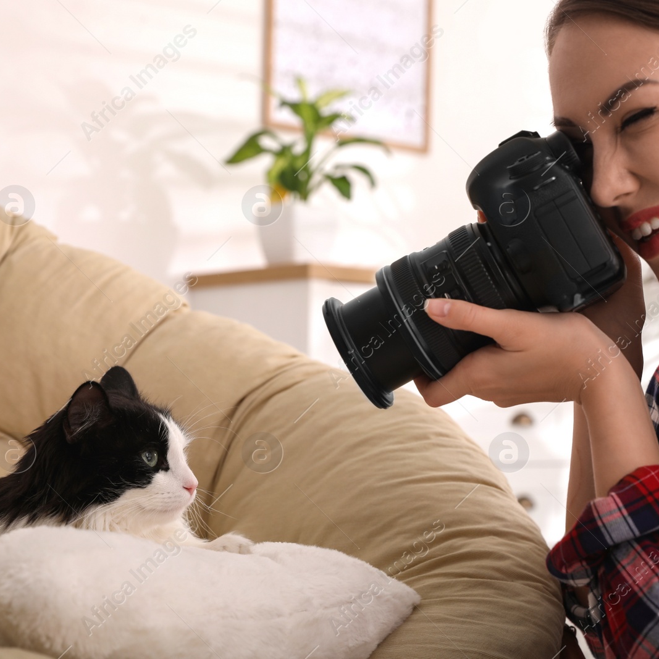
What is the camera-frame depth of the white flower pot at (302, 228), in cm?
198.3
